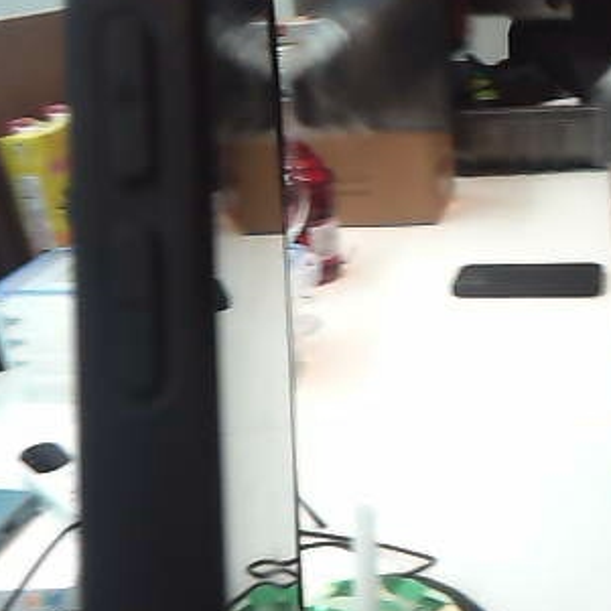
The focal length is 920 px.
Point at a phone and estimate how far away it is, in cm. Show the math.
Position in the image: (506, 281)
Edge pixels: (455, 280), (601, 280)
Size in the image = 601 - 455 = 146 px
Physical size ~ 16.0 cm
Distance = focal length * physical size / size in the image = 920 * 16.0 / 146 = 100.8 cm
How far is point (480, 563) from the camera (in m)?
0.594
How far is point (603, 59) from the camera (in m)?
0.211
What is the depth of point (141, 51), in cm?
5.9
